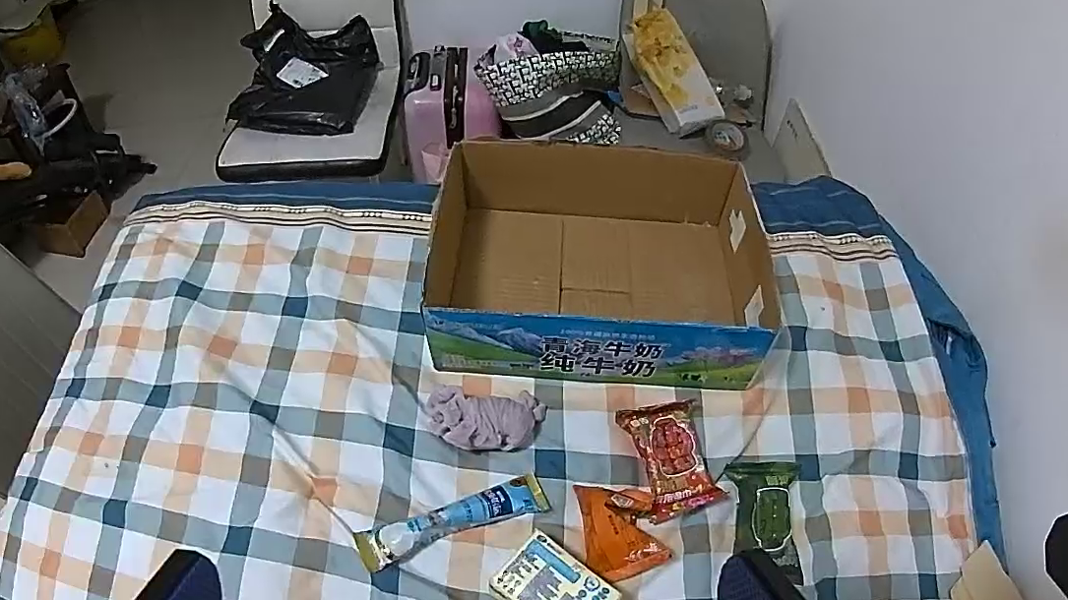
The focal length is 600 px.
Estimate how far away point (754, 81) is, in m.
1.236
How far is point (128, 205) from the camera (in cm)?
181.0
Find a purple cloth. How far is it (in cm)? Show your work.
Position in the image: (475, 423)
Edge pixels: (426, 417), (538, 423)
Size in pixels = √((538 - 426)² + (423 - 417)²) = 112 px
True size ≈ 10.7 cm
Depth = focal length · true size / size in pixels = 600 · 10.7 / 112 = 57.3 cm
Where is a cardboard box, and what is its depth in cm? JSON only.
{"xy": [591, 264], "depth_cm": 67.8}
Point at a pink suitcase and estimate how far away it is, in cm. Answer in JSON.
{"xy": [449, 108], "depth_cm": 128.3}
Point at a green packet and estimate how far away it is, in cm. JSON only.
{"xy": [760, 481], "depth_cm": 53.8}
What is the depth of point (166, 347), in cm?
63.2
